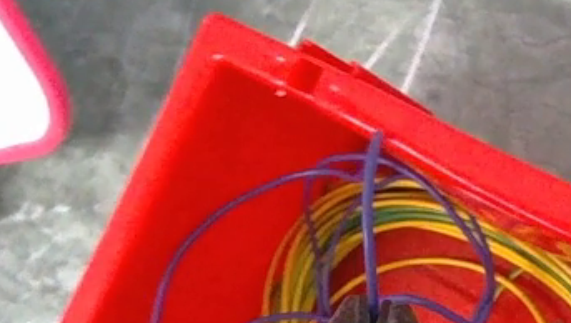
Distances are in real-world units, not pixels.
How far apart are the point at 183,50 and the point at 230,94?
11.3cm

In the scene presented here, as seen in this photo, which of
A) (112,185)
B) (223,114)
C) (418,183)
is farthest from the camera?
(112,185)

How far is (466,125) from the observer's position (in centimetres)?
22.4

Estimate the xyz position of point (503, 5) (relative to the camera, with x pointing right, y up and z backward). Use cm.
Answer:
(6.8, 4.9, -22.3)

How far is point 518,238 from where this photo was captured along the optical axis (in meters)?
0.19

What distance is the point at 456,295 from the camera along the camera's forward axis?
0.21m

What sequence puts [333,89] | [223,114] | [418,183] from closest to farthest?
[333,89]
[223,114]
[418,183]

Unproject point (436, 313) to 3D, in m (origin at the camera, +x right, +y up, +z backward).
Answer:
(0.046, -0.047, -0.214)

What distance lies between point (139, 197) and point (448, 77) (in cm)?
10.4

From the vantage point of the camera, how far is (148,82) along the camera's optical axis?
0.30 m

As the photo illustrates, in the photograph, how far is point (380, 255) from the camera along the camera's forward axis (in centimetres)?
22.7

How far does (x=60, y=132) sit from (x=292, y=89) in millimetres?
114

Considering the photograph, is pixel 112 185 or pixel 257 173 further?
pixel 112 185

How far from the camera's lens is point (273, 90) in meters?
0.19

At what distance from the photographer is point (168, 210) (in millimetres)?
190

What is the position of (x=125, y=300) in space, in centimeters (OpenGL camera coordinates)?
(-4.0, -3.6, -19.3)

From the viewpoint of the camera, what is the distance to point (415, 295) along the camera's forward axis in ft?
0.71

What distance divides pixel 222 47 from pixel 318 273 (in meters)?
0.08

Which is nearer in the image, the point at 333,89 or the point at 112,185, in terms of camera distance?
the point at 333,89

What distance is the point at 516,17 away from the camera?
0.22 meters

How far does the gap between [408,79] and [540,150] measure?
5.1 cm

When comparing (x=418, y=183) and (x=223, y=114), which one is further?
(x=418, y=183)
